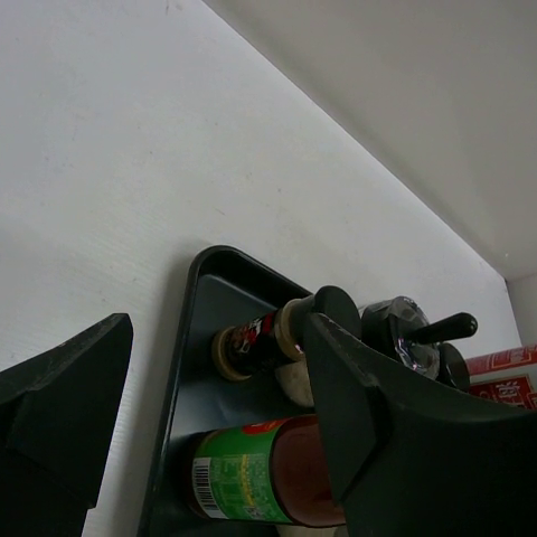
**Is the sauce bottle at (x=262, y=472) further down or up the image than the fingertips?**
The sauce bottle at (x=262, y=472) is further down in the image.

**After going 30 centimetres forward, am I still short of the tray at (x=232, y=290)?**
no

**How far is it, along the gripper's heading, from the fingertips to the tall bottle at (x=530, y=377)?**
About 2.6 inches, forward only.

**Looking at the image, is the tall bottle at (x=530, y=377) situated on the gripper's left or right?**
Looks like right.

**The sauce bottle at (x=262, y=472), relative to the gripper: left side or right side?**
Right, as far as I can tell.

